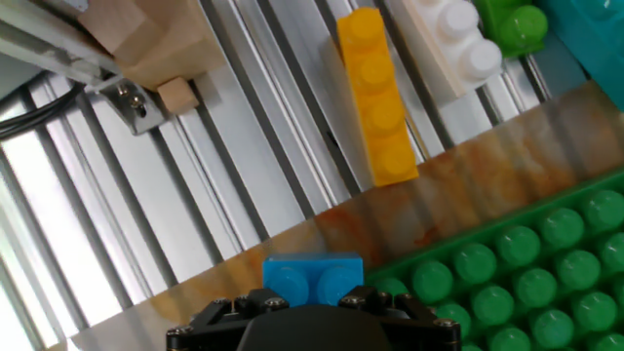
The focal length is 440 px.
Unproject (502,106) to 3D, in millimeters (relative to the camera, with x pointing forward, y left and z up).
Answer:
(339, -143, 58)

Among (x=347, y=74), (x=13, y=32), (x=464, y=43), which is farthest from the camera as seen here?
(x=347, y=74)

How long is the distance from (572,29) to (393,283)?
0.732 feet

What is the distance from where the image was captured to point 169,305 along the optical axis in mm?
350

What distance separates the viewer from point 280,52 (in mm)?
344

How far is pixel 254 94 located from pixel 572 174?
25.2 centimetres

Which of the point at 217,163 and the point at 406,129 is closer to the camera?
the point at 406,129

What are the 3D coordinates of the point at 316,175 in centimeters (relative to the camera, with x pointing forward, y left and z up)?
(34.4, 0.0, 0.5)

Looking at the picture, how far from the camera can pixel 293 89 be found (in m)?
0.344

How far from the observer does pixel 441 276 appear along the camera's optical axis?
0.984ft

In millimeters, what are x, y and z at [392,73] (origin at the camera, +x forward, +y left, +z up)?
(308, -54, 76)

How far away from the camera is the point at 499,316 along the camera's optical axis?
30.1cm

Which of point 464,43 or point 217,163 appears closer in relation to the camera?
point 464,43

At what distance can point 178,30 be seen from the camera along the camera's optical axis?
0.922 ft

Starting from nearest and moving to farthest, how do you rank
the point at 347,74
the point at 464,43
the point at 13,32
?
the point at 13,32, the point at 464,43, the point at 347,74

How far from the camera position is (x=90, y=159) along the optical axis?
0.349 meters

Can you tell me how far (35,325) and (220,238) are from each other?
0.166 metres

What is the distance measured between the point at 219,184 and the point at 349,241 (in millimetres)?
111

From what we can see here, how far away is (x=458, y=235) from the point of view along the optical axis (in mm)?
333

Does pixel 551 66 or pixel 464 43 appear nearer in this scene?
pixel 464 43

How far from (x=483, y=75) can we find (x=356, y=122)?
96 mm

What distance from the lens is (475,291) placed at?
31.1cm
